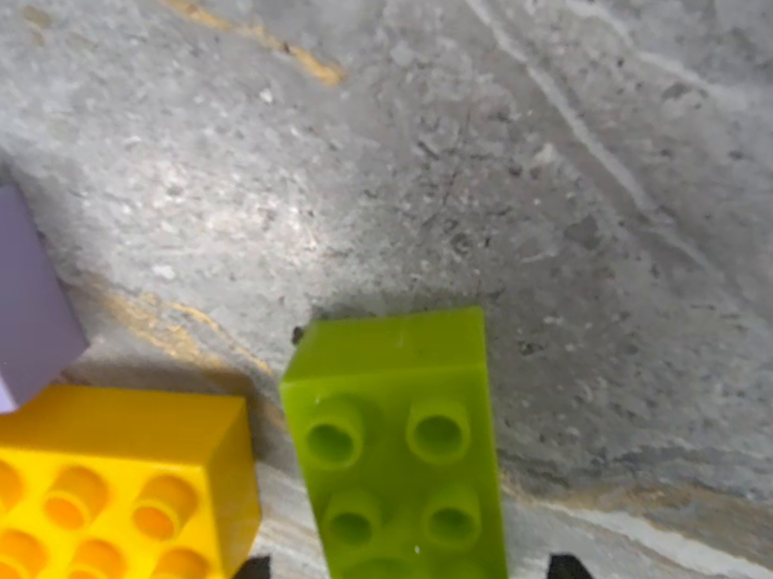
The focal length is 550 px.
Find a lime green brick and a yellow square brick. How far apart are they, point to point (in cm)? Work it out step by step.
Lime green brick: pixel (386, 379), depth ~ 8.0 cm
Yellow square brick: pixel (93, 494), depth ~ 9.5 cm
Offset in the image plane ~ 5.6 cm
Depth offset = 9.5 - 8.0 = 1.5 cm
Straight-line distance = sqrt(offset in the image plane**2 + depth offset**2) = sqrt(5.6**2 + 1.5**2) = 5.8 cm
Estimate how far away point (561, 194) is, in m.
0.09
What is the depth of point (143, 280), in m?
0.10
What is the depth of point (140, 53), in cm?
8.6
